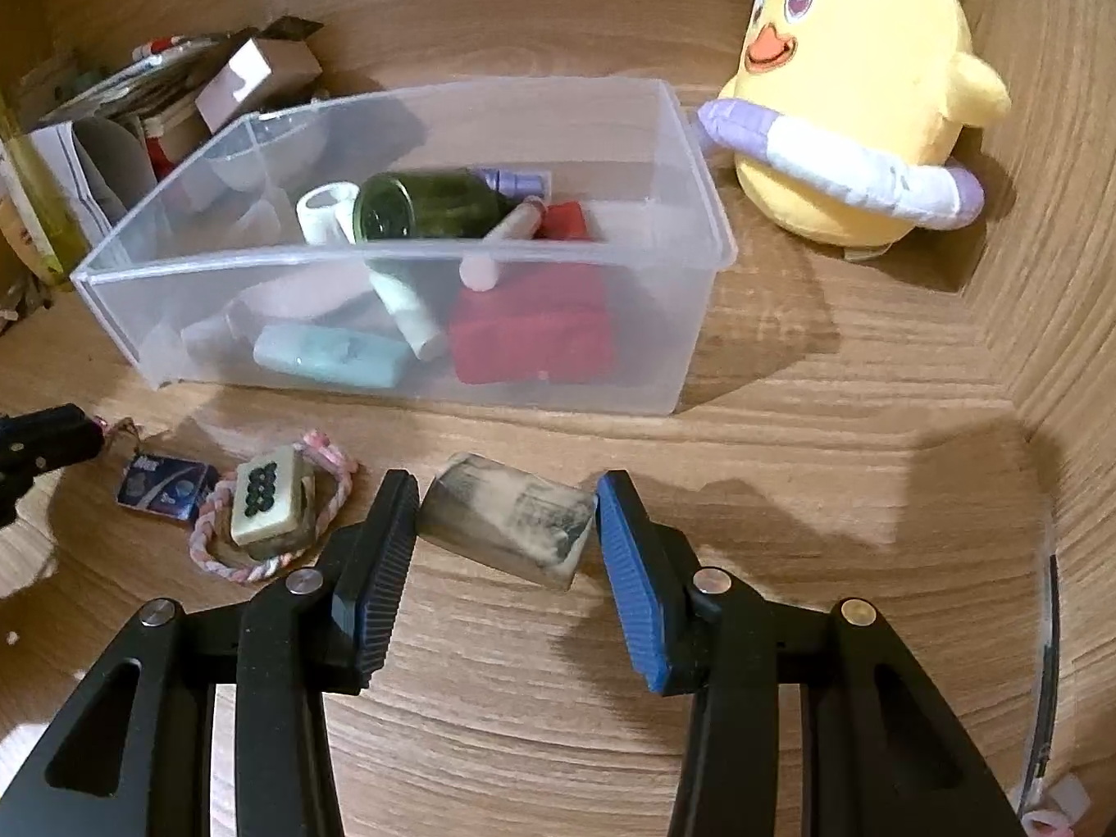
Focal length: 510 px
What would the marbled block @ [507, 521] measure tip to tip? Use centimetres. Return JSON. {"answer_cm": 3.9}
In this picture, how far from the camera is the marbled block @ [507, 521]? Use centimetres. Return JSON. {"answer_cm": 11.3}
